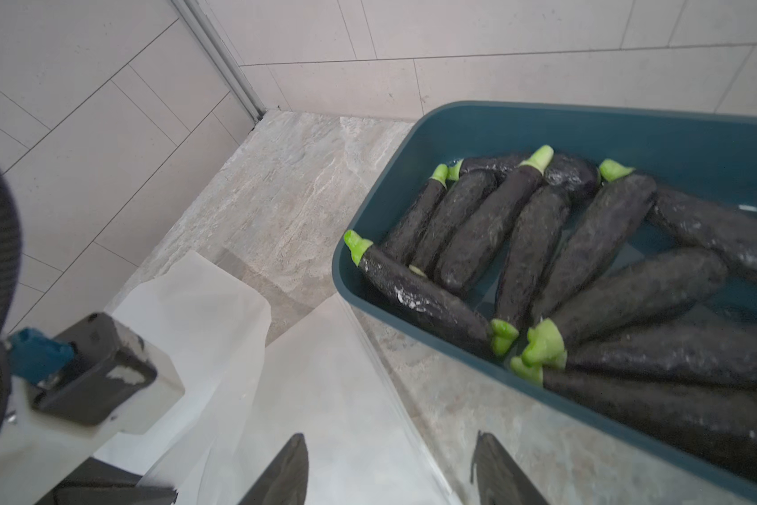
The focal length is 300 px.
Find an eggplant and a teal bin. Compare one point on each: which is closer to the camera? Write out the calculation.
Eggplant: pixel (535, 235), depth ≈ 26.6 cm
Teal bin: pixel (738, 161), depth ≈ 24.0 cm
Depths: 24.0 < 26.6
Closer to the camera: teal bin
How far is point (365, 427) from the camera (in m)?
0.280
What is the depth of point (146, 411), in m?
0.150
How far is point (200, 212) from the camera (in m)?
0.539
